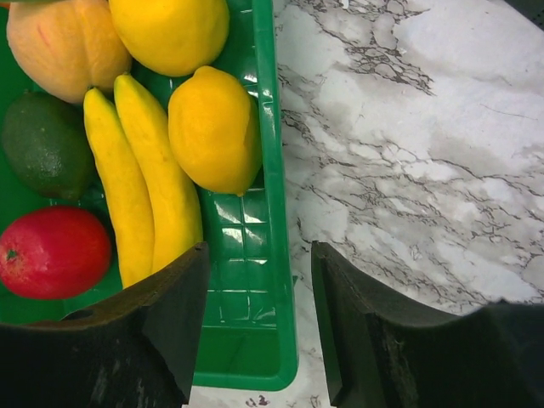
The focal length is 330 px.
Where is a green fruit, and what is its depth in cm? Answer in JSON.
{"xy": [46, 148], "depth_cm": 23.5}
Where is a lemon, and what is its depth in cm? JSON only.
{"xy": [214, 135], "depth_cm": 20.8}
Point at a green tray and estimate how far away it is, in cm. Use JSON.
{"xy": [248, 340], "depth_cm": 26.4}
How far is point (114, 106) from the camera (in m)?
0.24
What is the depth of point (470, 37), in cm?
22.8
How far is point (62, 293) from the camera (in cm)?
25.1
